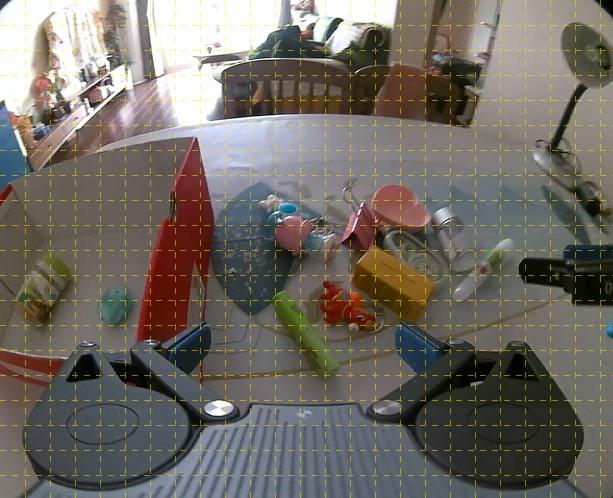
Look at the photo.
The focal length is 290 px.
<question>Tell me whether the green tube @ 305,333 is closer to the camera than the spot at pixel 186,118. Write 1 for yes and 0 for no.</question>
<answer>1</answer>
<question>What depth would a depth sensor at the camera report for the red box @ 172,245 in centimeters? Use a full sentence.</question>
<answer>The camera is separated from the red box @ 172,245 by 17.1 cm.</answer>
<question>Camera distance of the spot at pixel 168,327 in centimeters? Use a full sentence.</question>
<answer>The distance from the camera to the spot at pixel 168,327 comes out to 14.8 cm.</answer>
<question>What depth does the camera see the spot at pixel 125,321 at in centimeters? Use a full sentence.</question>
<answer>The distance from the camera to the spot at pixel 125,321 is 22.1 cm.</answer>
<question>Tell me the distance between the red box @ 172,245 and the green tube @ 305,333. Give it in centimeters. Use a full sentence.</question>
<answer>The straight-line distance between the red box @ 172,245 and the green tube @ 305,333 is 11.7 cm.</answer>
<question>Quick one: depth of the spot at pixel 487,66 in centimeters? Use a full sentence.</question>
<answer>From the lens, the spot at pixel 487,66 is about 197.9 cm away.</answer>
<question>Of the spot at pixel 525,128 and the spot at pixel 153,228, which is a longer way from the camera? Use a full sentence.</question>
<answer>Checking the spot at pixel 525,128 against the spot at pixel 153,228, the farther from the camera turns out to be the spot at pixel 525,128.</answer>
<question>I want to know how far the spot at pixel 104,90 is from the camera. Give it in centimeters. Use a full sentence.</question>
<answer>Along the camera's viewing axis, the spot at pixel 104,90 is 236.3 cm out.</answer>
